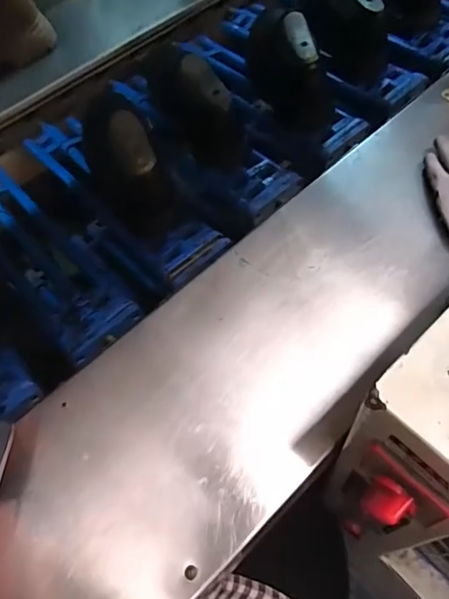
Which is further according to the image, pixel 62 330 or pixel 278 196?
pixel 278 196

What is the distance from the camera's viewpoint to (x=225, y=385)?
0.447 m

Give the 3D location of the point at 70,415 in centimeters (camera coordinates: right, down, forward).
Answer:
(-14.9, 11.2, 45.0)

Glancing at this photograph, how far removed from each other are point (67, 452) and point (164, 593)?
0.482 ft

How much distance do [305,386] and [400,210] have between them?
0.252 meters

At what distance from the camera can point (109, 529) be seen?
0.401 m

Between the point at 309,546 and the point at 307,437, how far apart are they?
23.3cm

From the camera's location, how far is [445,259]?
489 mm

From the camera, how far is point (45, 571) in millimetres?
382

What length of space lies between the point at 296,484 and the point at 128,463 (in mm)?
153

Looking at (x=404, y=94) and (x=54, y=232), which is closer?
(x=54, y=232)

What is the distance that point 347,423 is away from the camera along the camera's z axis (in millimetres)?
414

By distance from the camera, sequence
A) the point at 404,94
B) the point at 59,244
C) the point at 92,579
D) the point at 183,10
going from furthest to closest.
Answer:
the point at 183,10 > the point at 404,94 > the point at 59,244 > the point at 92,579

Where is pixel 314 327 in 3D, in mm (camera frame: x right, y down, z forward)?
(91, 28, 467)

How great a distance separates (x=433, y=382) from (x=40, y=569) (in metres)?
0.341

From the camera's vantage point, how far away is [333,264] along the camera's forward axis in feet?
1.662

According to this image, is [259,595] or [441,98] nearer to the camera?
[259,595]

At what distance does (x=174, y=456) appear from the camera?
1.390ft

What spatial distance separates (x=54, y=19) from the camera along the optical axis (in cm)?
83.1

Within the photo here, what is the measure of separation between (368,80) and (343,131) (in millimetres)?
130

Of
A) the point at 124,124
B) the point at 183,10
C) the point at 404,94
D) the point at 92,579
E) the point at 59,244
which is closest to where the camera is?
the point at 92,579

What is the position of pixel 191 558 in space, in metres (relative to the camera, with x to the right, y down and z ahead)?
(-0.027, 0.213, 0.382)

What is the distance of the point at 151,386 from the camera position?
1.510 feet
